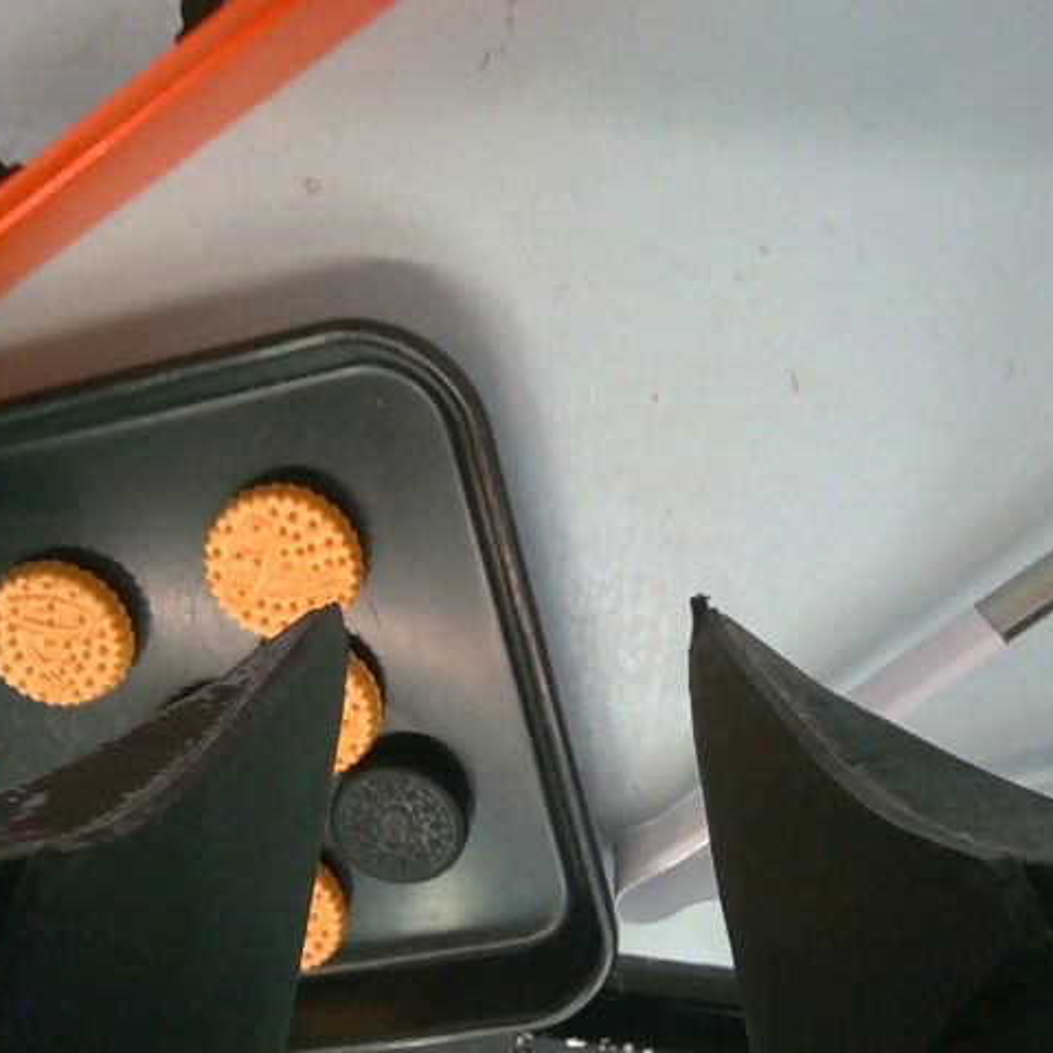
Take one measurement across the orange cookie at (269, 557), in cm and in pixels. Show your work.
Physical span ≈ 4.8 cm
Opposite edges: (208, 582), (351, 526)
Span in the image = sqrt((351 - 208)^2 + (582 - 526)^2) = 154 px
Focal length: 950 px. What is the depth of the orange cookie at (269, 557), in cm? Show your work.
Distance = focal length * physical span / span in the image = 950 * 4.8 / 154 = 29.6 cm
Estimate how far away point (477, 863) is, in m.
0.33
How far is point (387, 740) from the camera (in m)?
0.31
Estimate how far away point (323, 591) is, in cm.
28.4
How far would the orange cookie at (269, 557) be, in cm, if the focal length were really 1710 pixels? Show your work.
Distance = focal length * physical span / span in the image = 1710 * 4.8 / 154 = 53.3 cm
